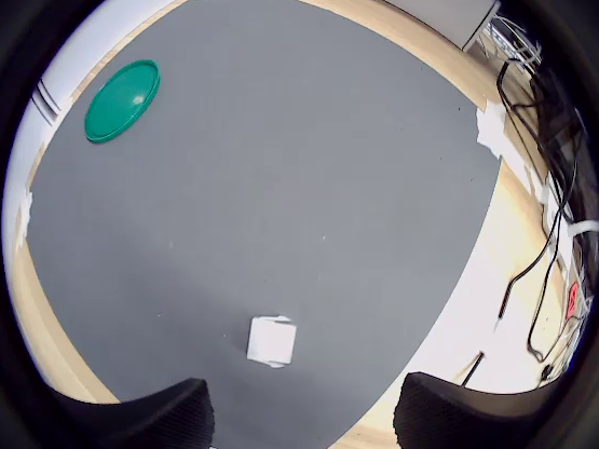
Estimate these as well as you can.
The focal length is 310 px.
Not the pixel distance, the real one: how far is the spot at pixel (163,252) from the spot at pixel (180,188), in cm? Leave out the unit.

4.1

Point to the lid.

(122,100)

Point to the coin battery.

coin battery not found

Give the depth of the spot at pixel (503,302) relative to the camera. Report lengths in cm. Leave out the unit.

17.7

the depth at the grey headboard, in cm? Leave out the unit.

not in the image

